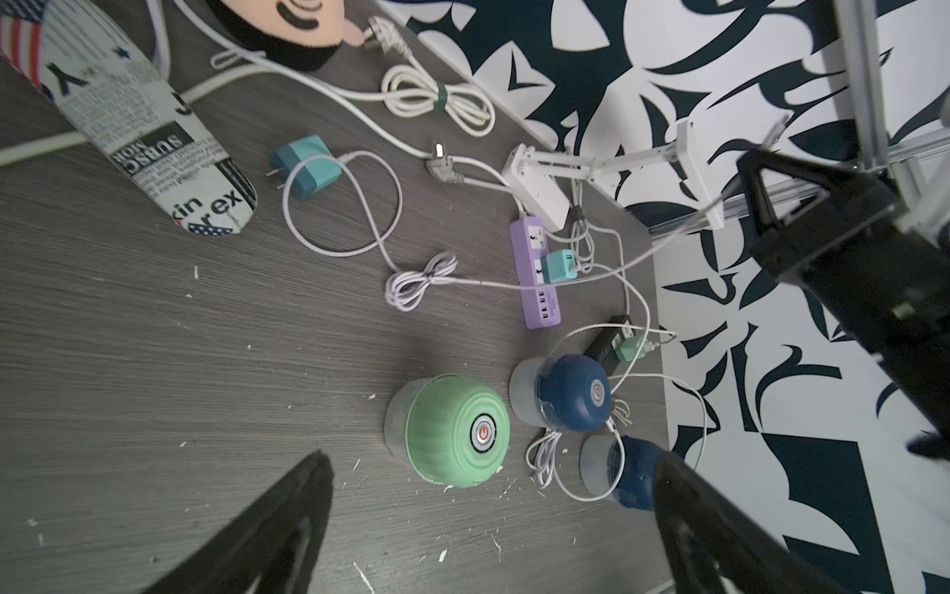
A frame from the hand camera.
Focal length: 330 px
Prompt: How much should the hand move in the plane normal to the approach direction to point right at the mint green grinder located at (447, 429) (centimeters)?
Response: It's 2.8cm to the left and 12.2cm down.

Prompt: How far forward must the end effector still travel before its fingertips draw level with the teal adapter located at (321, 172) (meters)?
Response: 0.257m along the approach axis.

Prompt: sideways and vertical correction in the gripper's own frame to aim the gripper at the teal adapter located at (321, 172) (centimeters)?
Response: It's 15.0cm to the left and 3.7cm up.

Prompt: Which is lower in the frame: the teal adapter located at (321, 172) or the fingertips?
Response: The fingertips are lower in the frame.

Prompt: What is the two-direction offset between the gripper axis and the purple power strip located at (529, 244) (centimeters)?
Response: It's 6.9cm to the right and 8.3cm down.

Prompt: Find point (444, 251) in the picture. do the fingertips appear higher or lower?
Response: In the picture, the fingertips appear lower than point (444, 251).

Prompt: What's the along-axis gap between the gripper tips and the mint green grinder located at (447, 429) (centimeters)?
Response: 12.1cm or so.

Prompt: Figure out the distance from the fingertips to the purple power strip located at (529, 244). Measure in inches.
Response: My estimate: 16.5in.

